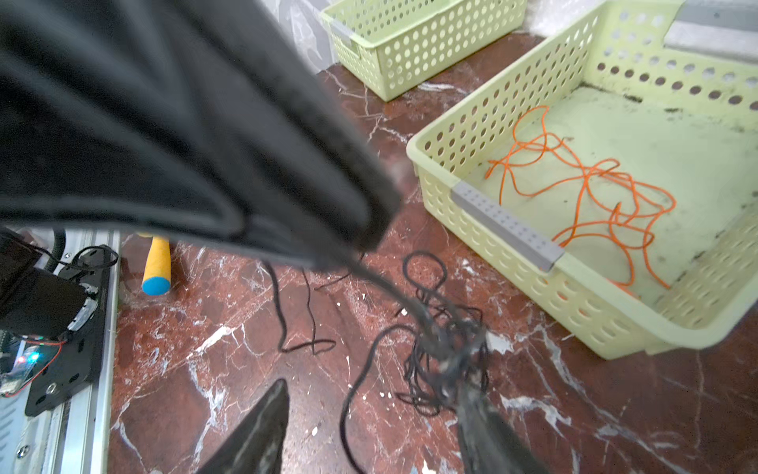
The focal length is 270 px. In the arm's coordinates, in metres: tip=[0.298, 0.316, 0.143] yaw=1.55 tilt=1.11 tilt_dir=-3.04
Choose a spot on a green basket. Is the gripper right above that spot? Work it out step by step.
Green basket: pixel (398, 40)
Going straight down, the gripper lands at: (408, 420)
Error right in the picture ≈ 0.034 m (as if seen from straight overhead; perspective puts the point's pixel left of the landing spot)
Error up in the picture ≈ 0.401 m
Picture right, in the arm's axes = (cos(yaw), sin(yaw)) = (cos(1.55), sin(1.55)) = (0.021, 1.000)
Picture up, in the arm's axes = (-sin(yaw), cos(yaw)) = (-1.000, 0.021)
Move = error right × picture right + error up × picture up = 0.034 × (0.021, 1.000) + 0.401 × (-1.000, 0.021) = (-0.400, 0.042) m
New position = tip + move = (0.298, 0.316) + (-0.400, 0.042) = (-0.102, 0.358) m
Length of the move = √((-0.400)² + 0.042²) = 0.402 m
Lined up (within 0.02 m)? 0.402 ≥ 0.02, so no
